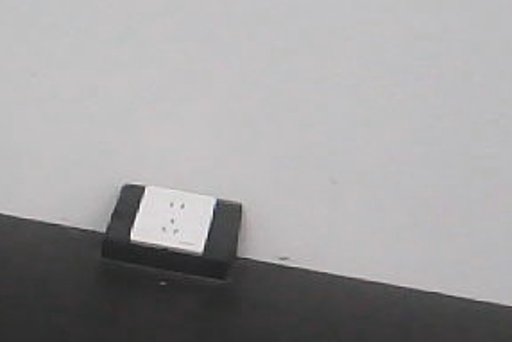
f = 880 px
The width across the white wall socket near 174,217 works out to 8cm.
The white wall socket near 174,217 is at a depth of 100cm.
